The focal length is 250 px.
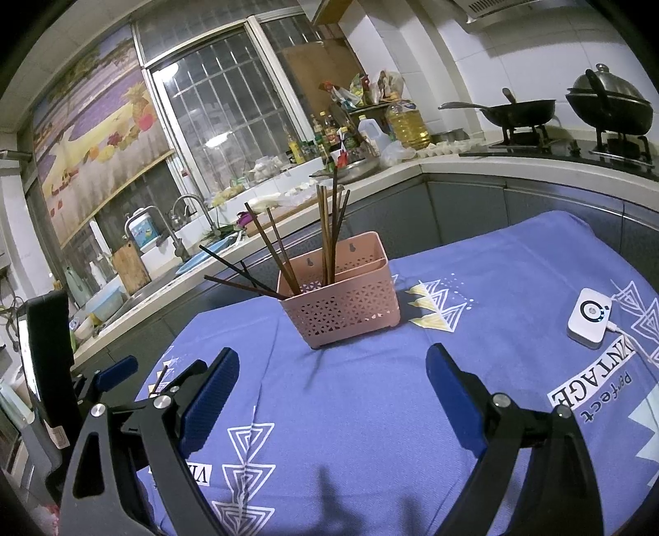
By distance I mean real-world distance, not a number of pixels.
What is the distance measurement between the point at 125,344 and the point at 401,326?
104.1 centimetres

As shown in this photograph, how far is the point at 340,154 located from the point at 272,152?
1.540 ft

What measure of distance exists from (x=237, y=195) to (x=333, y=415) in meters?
1.230

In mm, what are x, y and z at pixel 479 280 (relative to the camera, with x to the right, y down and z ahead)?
(251, -4, 379)

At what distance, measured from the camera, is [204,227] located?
3.931 feet

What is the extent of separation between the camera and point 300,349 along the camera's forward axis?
41.2 centimetres

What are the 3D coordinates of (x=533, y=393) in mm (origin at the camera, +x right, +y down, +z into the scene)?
(221, 121, 192)

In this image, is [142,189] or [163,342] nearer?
[163,342]

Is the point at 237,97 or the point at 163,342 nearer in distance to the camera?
the point at 163,342

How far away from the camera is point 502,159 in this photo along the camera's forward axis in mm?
537

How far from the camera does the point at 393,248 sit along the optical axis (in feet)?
3.145

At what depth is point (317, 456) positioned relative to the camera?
0.798 feet

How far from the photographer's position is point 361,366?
0.336 meters

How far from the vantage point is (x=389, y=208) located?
0.898m

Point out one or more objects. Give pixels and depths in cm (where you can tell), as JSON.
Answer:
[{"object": "large oil jug", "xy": [408, 124], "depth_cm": 96.8}, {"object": "cable", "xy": [631, 338]}]

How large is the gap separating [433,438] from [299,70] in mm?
1696

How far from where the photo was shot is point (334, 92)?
3.353 ft

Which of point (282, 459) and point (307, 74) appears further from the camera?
point (307, 74)
